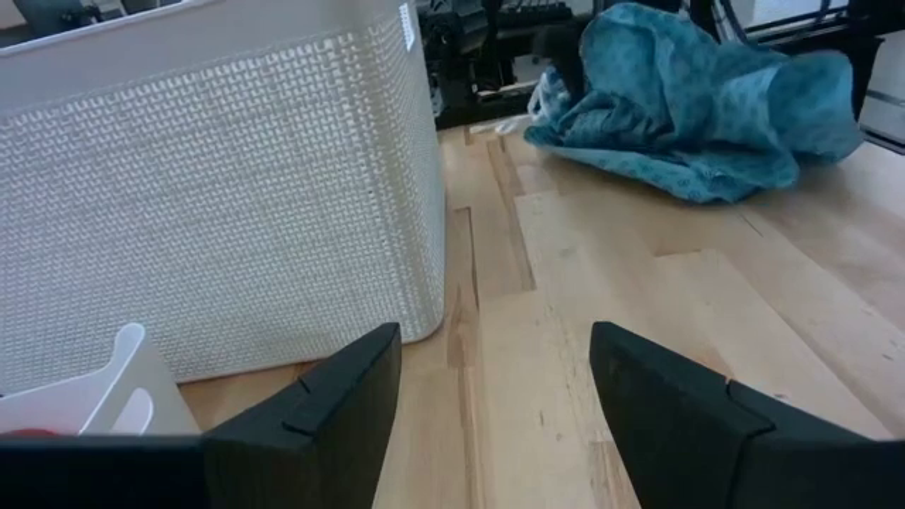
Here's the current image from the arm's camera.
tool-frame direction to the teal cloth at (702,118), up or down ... up
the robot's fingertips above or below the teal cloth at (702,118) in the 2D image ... below
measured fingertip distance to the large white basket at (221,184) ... 210mm
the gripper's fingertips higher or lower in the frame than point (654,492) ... higher
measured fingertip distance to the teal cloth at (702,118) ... 361mm
